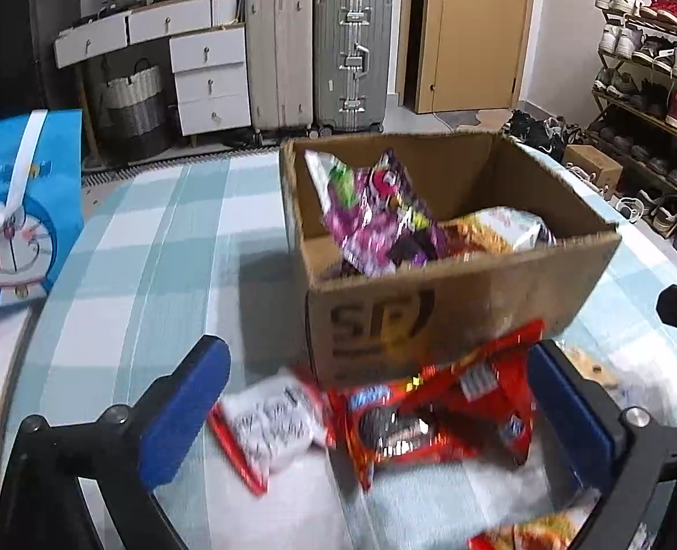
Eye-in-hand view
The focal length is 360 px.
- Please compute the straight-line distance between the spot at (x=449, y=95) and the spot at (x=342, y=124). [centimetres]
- 117.0 cm.
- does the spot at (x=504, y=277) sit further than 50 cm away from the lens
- Nope.
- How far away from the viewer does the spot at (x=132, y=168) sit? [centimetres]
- 207.9 cm.
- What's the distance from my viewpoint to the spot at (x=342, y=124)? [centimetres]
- 224.2 cm.
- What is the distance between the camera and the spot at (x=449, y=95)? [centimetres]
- 270.7 cm.
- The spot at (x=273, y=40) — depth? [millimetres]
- 1808 mm.
